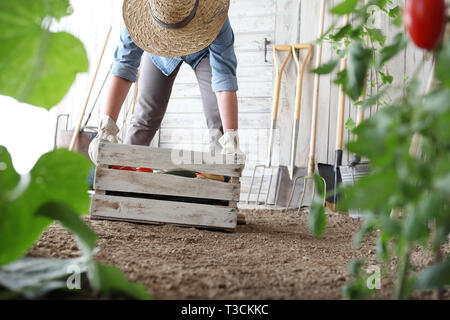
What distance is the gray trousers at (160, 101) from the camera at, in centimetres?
roughly 251.8 cm
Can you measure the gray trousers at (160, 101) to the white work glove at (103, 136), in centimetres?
roughly 38.8 cm
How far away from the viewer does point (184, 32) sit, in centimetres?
roughly 232.3 cm
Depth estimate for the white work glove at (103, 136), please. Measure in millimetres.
roughly 2212 mm
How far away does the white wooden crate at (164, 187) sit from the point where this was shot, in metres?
roughly 2.074 m
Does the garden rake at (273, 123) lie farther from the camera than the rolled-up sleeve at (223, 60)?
yes
